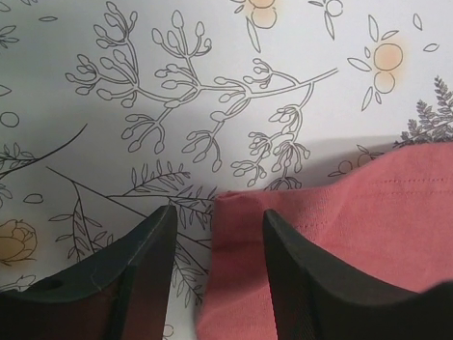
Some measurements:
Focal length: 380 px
Q1. The pink cloth at (430, 214) sideways from the fingers: how far (meters)? Roughly is fine.
A1. 0.10 meters right

